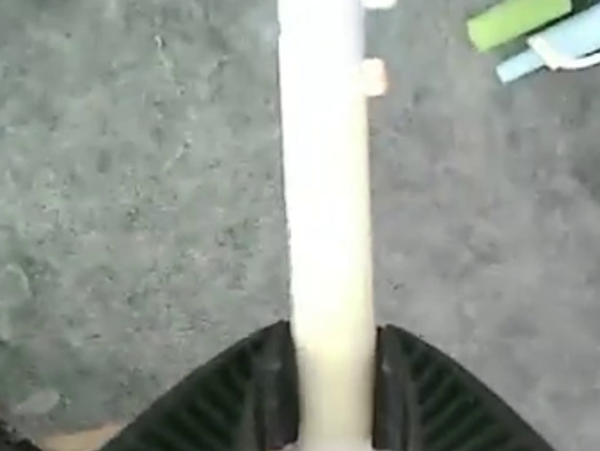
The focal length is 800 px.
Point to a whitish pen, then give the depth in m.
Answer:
(323,118), 0.120 m

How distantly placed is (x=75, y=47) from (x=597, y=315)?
0.163 meters

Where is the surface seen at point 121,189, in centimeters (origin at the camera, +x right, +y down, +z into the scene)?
(-4.9, -1.0, 22.9)

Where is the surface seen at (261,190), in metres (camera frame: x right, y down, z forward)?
(-0.010, -0.010, 0.225)

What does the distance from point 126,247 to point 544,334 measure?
0.124m

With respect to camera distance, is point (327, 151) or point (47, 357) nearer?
point (327, 151)

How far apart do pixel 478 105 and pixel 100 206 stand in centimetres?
10.8

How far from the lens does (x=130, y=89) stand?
8.60 inches

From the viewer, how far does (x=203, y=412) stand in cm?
10.9

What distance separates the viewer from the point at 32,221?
235mm

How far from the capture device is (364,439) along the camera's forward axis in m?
0.132

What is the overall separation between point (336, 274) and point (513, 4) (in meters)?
0.106

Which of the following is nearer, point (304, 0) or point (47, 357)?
point (304, 0)

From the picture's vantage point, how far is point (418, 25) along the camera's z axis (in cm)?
20.6

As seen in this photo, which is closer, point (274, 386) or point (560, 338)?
point (274, 386)

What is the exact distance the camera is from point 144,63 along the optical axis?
0.216m

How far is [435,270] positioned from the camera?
229 mm

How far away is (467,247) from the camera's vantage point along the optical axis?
0.741 feet
